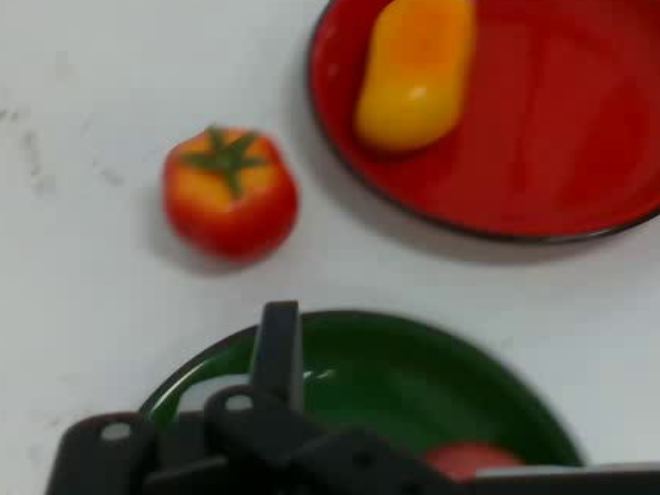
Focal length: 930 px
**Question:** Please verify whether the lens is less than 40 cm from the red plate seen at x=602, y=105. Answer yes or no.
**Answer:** no

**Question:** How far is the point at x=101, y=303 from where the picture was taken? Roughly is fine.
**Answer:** It's 49 cm away.

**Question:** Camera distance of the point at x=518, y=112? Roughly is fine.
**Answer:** I'd say 55 cm.

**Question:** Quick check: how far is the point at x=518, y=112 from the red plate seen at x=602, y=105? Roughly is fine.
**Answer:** I'd say 5 cm.

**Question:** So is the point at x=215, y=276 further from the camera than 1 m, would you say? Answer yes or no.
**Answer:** no

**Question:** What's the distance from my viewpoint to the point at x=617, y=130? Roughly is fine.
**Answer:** The point at x=617, y=130 sits about 53 cm away.

